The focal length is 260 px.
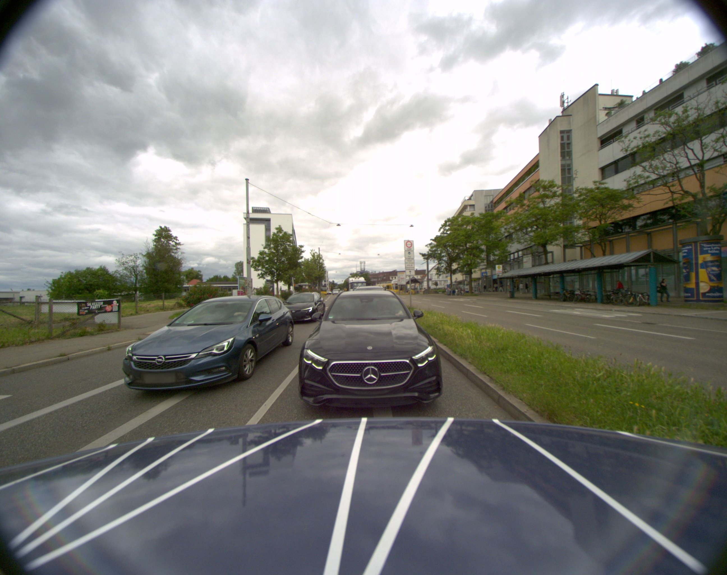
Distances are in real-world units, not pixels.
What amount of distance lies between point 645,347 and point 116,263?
62443 millimetres

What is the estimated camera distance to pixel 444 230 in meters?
41.5

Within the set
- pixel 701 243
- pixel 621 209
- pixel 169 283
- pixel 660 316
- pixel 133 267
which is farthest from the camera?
pixel 169 283

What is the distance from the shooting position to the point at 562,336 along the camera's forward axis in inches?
334

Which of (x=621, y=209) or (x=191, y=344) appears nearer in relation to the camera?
(x=191, y=344)

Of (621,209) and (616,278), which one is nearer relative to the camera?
(621,209)

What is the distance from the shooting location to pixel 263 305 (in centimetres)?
606

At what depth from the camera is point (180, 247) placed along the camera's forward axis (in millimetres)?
55826

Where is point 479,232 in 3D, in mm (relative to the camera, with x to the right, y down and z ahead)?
(18884, -9566, 42024)

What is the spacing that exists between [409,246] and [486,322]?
5.62m

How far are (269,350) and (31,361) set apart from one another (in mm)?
6295

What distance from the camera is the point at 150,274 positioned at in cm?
4695

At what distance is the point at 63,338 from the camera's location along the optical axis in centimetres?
839

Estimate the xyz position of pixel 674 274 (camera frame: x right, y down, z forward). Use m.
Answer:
(25.20, -1.30, 20.81)

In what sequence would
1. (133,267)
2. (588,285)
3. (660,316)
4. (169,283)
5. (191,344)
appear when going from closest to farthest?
(191,344) < (660,316) < (588,285) < (133,267) < (169,283)

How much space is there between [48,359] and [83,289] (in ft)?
148

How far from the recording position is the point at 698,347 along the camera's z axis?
23.3 ft

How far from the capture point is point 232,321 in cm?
513

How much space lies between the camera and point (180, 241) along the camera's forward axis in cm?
5565

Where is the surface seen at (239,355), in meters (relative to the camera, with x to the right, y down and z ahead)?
(-2.06, 1.05, 4.18)

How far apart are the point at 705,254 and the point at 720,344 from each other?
12083 mm

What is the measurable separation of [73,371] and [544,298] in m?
33.5

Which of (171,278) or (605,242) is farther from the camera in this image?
(171,278)
